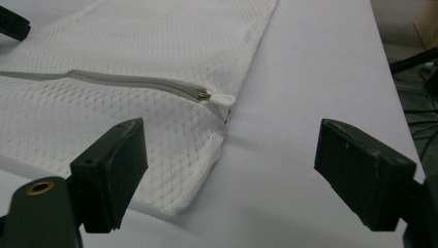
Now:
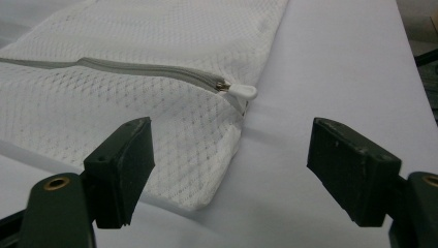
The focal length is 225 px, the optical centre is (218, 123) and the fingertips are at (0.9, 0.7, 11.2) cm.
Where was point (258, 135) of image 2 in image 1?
[241, 142]
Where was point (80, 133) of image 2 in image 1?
[67, 143]
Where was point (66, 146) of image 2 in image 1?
[53, 155]
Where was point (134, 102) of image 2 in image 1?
[120, 113]
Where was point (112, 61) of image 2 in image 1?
[99, 73]
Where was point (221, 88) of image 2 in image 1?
[203, 97]
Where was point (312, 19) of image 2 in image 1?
[295, 29]
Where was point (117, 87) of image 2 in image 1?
[103, 98]
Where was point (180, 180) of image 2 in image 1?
[162, 186]
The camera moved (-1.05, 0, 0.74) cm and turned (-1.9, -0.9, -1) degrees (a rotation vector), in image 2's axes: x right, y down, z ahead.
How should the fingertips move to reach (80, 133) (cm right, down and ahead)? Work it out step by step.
In image 1: (67, 143)
Lens distortion: small
With the camera's turn undone = (67, 143) rotated by (1.9, 0.9, 1) degrees = (72, 133)
Shift in x = 72 − 80 = -8 px, too small to triangulate
Depth by eye ≈ 16.3 cm
Right of the camera = (x − centre x) × depth ÷ focal length = (80 − 218) × 16.3 ÷ 225 = -10.0 cm
Down from the camera = (y − centre y) × depth ÷ focal length = (133 − 123) × 16.3 ÷ 225 = 0.7 cm
Offset = (right, down, depth) − fingertips = (-10.0, 0.7, 16.3) − (0.9, 0.7, 11.2) = (-10.9, 0.0, 5.1) cm
Between the fingers? no
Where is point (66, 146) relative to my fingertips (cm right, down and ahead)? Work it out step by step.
In image 1: (53, 155)
Lens distortion: small
With the camera's turn undone = (53, 155) rotated by (1.9, 0.9, 1) degrees = (59, 144)
Shift in x = 59 − 66 = -7 px, too small to triangulate
Depth by eye ≈ 16.0 cm
Right of the camera = (x − centre x) × depth ÷ focal length = (66 − 218) × 16.0 ÷ 225 = -10.8 cm
Down from the camera = (y − centre y) × depth ÷ focal length = (146 − 123) × 16.0 ÷ 225 = 1.6 cm
Offset = (right, down, depth) − fingertips = (-10.8, 1.6, 16.0) − (0.9, 0.7, 11.2) = (-11.7, 0.9, 4.8) cm
Between the fingers? no
